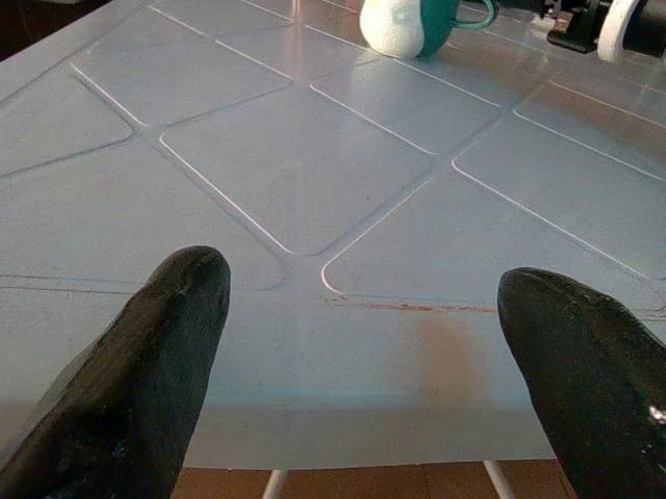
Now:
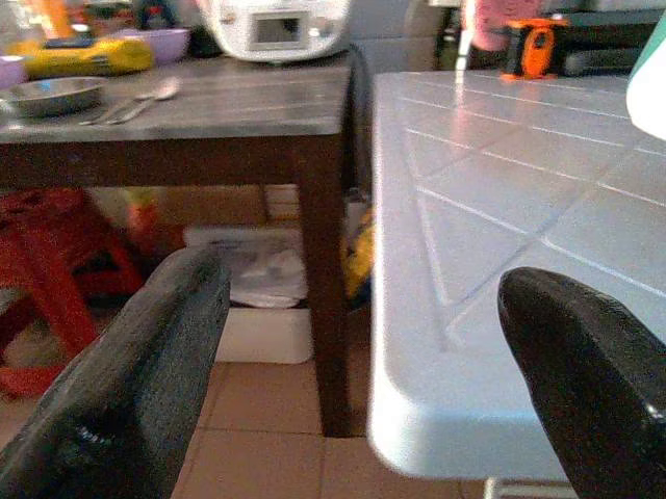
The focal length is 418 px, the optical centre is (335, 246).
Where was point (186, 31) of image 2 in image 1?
out of view
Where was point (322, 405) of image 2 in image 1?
hidden
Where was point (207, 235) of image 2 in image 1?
out of view
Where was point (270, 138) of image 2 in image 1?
out of view
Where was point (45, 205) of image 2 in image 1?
out of view
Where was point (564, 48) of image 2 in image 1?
out of view
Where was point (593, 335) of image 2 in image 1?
on the gripper
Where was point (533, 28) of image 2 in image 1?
out of view
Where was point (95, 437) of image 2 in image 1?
on the gripper
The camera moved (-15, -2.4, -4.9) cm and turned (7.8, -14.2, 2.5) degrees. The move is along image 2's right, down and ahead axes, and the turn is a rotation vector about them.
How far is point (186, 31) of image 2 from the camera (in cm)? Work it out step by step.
Same point in image 1: out of view, so can't triangulate
Depth ≈ 95.7 cm
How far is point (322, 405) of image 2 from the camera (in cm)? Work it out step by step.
Same point in image 1: hidden, so can't triangulate
Depth ≈ 85.9 cm
